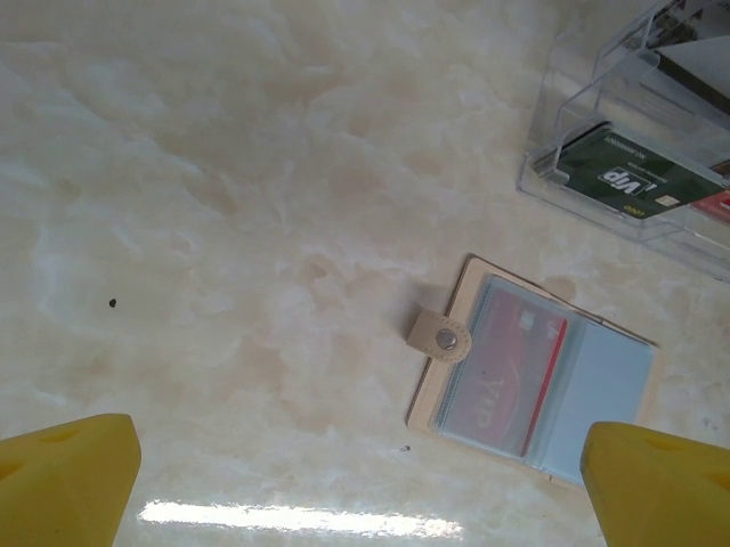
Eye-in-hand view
> Measuring x from the photo's centre, increasing to the right, is the red credit card at [497, 393]'s horizontal error positive or negative?
positive
> If you stood in front of the camera, facing it, which way, right or left, would you turn your head to look straight at the red credit card at [497, 393]?
left
